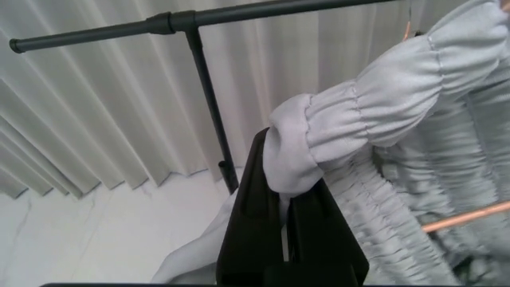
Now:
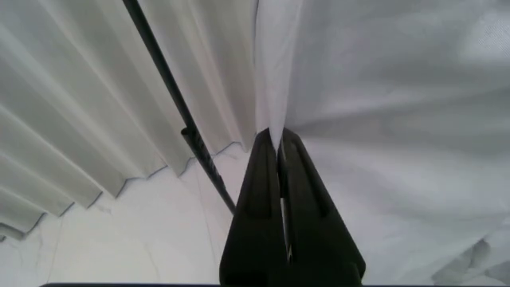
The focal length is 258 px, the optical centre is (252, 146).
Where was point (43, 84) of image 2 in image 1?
[127, 83]
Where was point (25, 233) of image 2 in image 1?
[83, 194]
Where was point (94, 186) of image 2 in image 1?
[143, 172]
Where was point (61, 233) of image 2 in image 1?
[109, 202]
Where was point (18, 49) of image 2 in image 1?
[117, 54]
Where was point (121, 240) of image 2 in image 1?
[152, 224]
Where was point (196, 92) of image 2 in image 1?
[247, 114]
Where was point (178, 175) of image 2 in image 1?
[215, 181]
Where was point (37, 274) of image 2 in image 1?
[84, 231]
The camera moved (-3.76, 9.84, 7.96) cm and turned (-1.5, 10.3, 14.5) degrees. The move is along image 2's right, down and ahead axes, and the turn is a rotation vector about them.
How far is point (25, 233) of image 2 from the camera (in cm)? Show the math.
In image 1: (83, 194)
Lens distortion: small
Without the rotation = (83, 194) rotated by (1.5, -10.3, -14.5) degrees = (29, 246)
Shift in y = 246 - 233 = 13 px
Pixels from centre = 246 - 146 = 100 px
Depth = (focal length × move down - pixels from centre × move ahead) / shift = (258 × 9.84 - 100 × 7.96) / 13 = (2538.72 - 796) / 13 = 1742.72 / 13 = 134.1 cm
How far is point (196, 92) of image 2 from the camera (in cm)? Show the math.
In image 1: (247, 114)
Lens distortion: small
Without the rotation = (247, 114) rotated by (1.5, -10.3, -14.5) degrees = (191, 115)
Shift in y = 115 - 92 = 23 px
Pixels from centre = 115 - 146 = -31 px
Depth = (focal length × move down - pixels from centre × move ahead) / shift = (258 × 9.84 - (-31) × 7.96) / 23 = (2538.72 - (-246.76)) / 23 = 2785.48 / 23 = 121.1 cm
